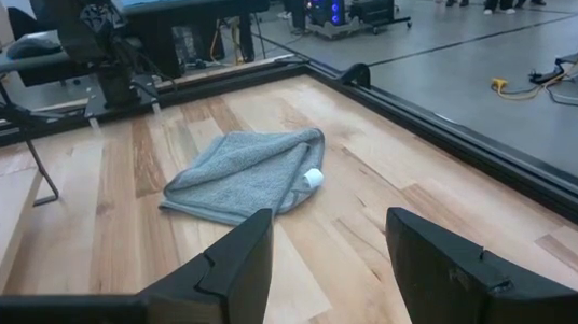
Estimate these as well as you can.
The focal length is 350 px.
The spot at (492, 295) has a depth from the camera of 2 inches.
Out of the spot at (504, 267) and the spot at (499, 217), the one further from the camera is the spot at (499, 217).
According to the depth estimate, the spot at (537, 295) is 2 inches from the camera.
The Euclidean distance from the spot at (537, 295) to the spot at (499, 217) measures 12 inches.
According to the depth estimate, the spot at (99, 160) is 20 inches from the camera.
